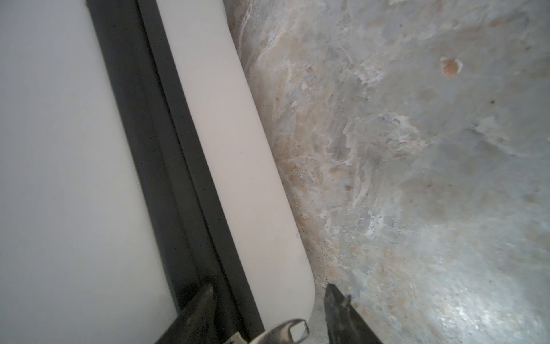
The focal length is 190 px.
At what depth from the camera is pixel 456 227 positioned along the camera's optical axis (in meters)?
0.116

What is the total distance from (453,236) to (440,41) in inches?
4.23

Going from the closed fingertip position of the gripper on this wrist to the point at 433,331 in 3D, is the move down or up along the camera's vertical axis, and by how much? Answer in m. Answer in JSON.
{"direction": "down", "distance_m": 0.042}

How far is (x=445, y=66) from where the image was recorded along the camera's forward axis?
0.361 ft

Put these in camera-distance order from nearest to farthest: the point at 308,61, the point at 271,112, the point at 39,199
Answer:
the point at 39,199, the point at 308,61, the point at 271,112

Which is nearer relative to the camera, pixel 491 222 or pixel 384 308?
pixel 491 222

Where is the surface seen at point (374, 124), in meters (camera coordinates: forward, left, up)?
(0.137, -0.078, 0.040)

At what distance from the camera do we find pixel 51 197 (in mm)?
74

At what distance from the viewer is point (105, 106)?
3.47 inches

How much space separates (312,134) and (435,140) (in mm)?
83

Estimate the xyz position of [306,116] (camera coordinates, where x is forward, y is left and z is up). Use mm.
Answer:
(170, -37, 56)

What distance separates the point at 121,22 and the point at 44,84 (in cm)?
4.2

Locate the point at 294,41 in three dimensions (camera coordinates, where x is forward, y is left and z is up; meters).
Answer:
(0.167, -0.026, 0.117)

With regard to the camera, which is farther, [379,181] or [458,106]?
[379,181]

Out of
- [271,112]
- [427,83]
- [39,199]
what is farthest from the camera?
[271,112]

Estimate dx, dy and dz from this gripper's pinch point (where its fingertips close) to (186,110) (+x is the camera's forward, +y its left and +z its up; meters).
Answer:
(0.006, 0.040, 0.087)

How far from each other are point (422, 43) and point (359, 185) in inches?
3.52

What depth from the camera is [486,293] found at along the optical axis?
0.111 m

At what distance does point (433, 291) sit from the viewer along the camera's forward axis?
128 millimetres

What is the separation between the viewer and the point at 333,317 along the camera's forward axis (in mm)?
77

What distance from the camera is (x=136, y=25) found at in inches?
3.77

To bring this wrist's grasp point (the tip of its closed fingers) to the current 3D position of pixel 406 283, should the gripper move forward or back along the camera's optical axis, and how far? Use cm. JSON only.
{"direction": "forward", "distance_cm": 4.3}

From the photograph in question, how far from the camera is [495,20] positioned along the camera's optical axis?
0.097 meters

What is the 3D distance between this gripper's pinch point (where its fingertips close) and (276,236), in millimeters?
50

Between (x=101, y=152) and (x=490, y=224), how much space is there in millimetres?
202

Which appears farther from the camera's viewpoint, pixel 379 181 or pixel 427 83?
pixel 379 181

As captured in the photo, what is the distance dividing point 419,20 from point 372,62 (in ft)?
0.092
